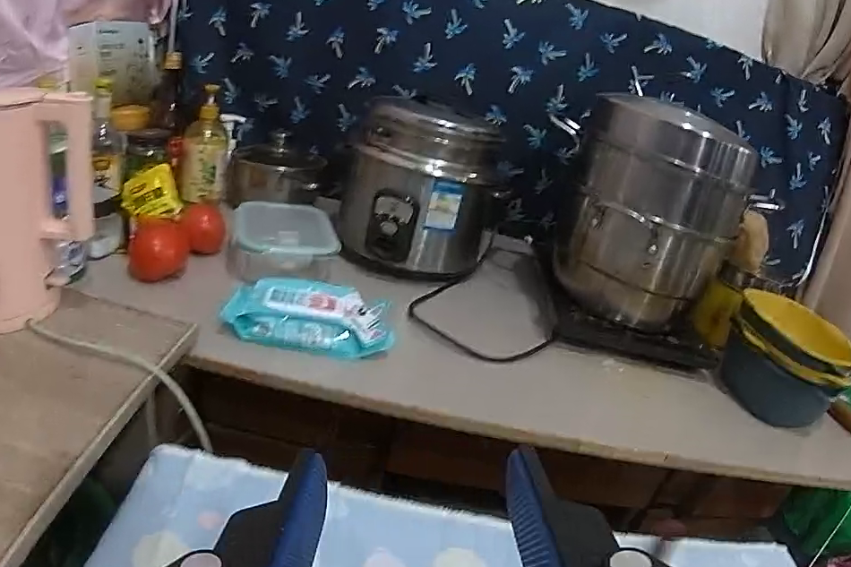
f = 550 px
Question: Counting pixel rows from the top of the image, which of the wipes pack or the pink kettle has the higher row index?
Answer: The wipes pack

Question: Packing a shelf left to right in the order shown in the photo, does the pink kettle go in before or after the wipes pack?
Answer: Before

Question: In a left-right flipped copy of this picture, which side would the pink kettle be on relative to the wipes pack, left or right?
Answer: Right

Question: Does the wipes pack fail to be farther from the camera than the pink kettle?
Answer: No

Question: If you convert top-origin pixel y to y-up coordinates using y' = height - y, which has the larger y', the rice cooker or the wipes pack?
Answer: The rice cooker

